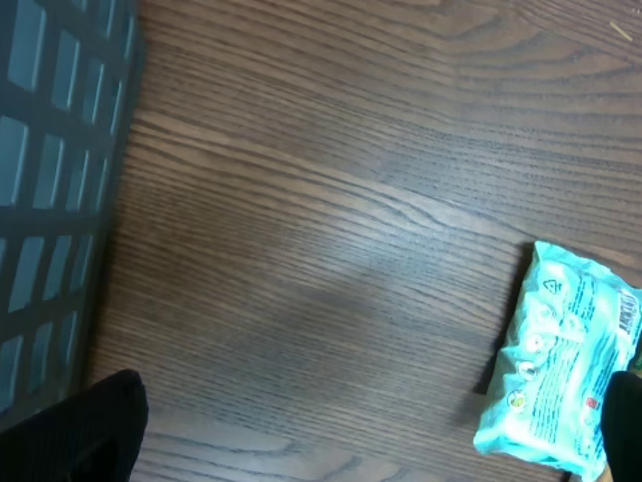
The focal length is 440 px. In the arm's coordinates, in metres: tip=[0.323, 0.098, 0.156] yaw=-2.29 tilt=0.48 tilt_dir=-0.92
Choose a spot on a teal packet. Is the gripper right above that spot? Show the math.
Teal packet: at (582, 313)
Going straight down, the gripper lands at: (337, 300)
Offset right in the picture ~ 0.139 m
Offset up in the picture ~ -0.004 m
Picture right, in the arm's axes = (cos(yaw), sin(yaw)) = (cos(-2.29), sin(-2.29)) = (-0.659, -0.752)
Picture up, in the arm's axes = (-sin(yaw), cos(yaw)) = (0.752, -0.659)
Move = offset right * picture right + offset up * picture up = 0.139 * (-0.659, -0.752) + (-0.004) * (0.752, -0.659) = (-0.095, -0.102) m
Goal = tip + move = (0.323, 0.098) + (-0.095, -0.102) = (0.228, -0.004) m
Distance to move = sqrt((-0.095)**2 + (-0.102)**2) = 0.139 m
Lined up (within 0.02 m)? 0.139 >= 0.02, so no
